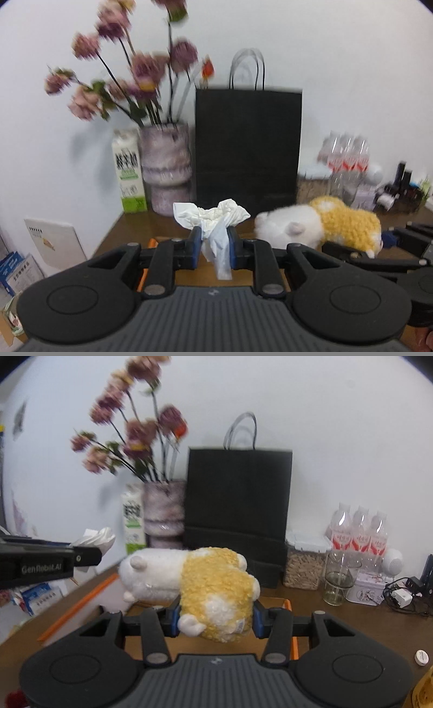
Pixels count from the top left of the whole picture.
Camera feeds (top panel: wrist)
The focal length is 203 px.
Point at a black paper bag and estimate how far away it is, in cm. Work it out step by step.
Pixel: (248, 146)
Opposite edges: (195, 150), (299, 154)
Span in the image = sqrt((299 - 195)^2 + (154 - 150)^2) = 104 px
Actual span ≈ 25.0 cm
Depth = focal length * actual span / span in the image = 203 * 25.0 / 104 = 48.8 cm
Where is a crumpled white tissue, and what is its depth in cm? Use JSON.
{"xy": [214, 216], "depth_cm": 14.8}
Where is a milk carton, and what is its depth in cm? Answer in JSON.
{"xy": [130, 178], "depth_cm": 51.2}
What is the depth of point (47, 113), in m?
0.533
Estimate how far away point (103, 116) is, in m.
0.382
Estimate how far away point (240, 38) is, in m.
0.459
